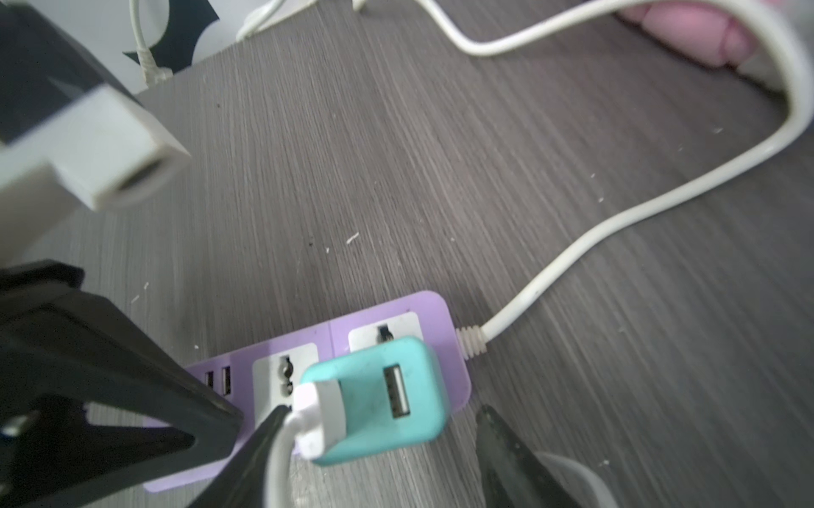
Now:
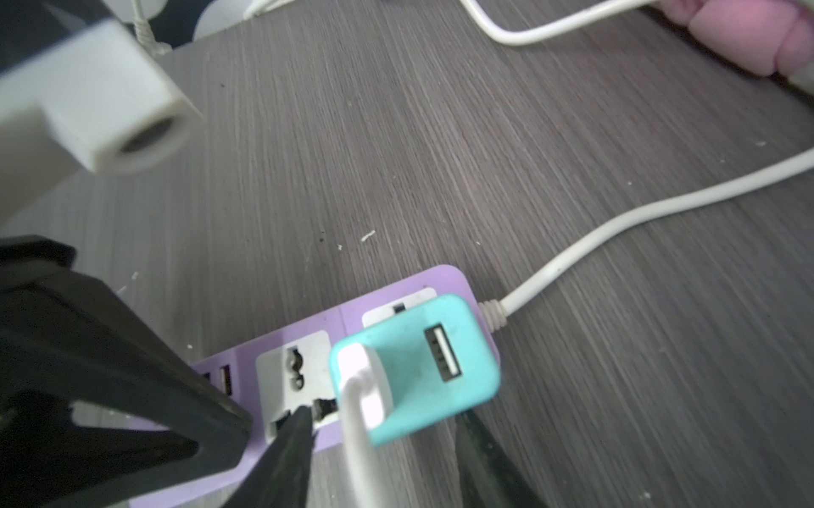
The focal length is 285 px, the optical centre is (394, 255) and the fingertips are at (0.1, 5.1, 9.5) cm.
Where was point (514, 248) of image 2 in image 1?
[485, 242]
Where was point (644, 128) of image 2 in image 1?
[606, 121]
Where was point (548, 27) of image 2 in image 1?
[516, 33]
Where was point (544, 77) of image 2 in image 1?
[513, 79]
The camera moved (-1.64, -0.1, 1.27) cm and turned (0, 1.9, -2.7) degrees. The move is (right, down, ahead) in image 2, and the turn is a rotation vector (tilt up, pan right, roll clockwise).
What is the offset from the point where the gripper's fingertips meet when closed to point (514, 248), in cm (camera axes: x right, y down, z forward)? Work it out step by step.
In image 1: (485, 242)
Lens distortion: small
Without the rotation = (485, 242) rotated by (0, -1.9, 2.7) degrees = (475, 246)
Shift in x = 475 - 514 = -39 px
Pixels from centre = 475 - 394 = 81 px
Depth = (focal length * move right - pixels from centre * move ahead) / shift = (285 * (-1.64) - 81 * 1.27) / (-39) = (-467.4 - 102.87) / (-39) = -570.27 / (-39) = 14.6 cm
Right of the camera = (x - centre x) * depth / focal length = (514 - 394) * 14.6 / 285 = 6.1 cm
Down from the camera = (y - centre y) * depth / focal length = (248 - 255) * 14.6 / 285 = -0.4 cm
From the fingertips = (right, down, depth) - fingertips = (6.1, -0.4, 14.6) - (0.1, 5.1, 9.5) = (6.0, -5.5, 5.1) cm
Is that point where the fingertips would close? no
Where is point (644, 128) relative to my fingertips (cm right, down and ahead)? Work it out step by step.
In image 1: (606, 121)
Lens distortion: small
Without the rotation = (606, 121) rotated by (0, -1.9, 2.7) degrees = (598, 134)
Shift in x = 598 - 644 = -46 px
Pixels from centre = 598 - 394 = 204 px
Depth = (focal length * move right - pixels from centre * move ahead) / shift = (285 * (-1.64) - 204 * 1.27) / (-46) = (-467.4 - 259.08) / (-46) = -726.48 / (-46) = 15.8 cm
Right of the camera: about 13.9 cm
Down from the camera: about -6.6 cm
From the fingertips = (right, down, depth) - fingertips = (13.9, -6.6, 15.8) - (0.1, 5.1, 9.5) = (13.8, -11.7, 6.3) cm
Is that point where the fingertips would close? no
